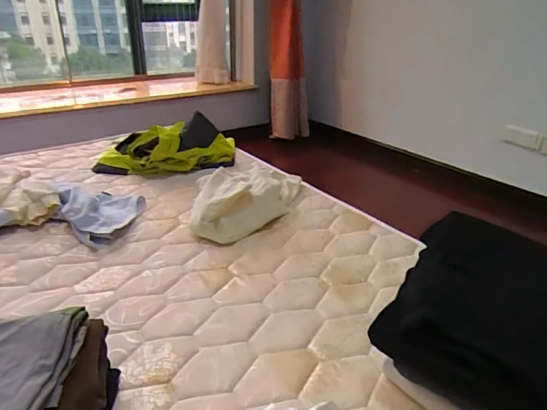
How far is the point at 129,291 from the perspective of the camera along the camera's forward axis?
0.84 m

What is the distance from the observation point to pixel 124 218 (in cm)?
109.2

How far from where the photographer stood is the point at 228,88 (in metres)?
2.61

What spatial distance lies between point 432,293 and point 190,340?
1.337 ft

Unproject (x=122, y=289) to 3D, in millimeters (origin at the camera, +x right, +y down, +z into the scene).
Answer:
(-307, 171, 845)

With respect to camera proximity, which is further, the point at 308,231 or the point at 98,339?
the point at 308,231

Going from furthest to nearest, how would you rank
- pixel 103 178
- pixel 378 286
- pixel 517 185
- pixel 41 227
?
pixel 517 185, pixel 103 178, pixel 41 227, pixel 378 286

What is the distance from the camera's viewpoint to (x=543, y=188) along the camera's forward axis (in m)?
2.00

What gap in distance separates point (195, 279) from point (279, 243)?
0.731 feet

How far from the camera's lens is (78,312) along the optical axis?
611 mm

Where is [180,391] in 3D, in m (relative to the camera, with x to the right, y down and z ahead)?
(-0.141, 0.282, 0.631)

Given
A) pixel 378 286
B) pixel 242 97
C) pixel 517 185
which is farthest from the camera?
pixel 242 97

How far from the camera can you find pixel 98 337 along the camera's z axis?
0.62 m

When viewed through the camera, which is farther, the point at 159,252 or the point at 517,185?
the point at 517,185

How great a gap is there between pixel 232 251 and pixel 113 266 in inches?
10.36

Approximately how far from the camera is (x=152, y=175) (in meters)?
1.33

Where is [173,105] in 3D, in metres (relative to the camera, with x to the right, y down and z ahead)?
(-0.656, -0.648, 2.729)

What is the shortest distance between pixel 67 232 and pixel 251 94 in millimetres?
1887

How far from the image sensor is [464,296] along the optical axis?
52.0 cm

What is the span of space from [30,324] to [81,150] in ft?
3.21

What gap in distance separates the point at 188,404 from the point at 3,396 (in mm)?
237

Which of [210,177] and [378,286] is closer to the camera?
[378,286]

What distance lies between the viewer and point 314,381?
646 millimetres
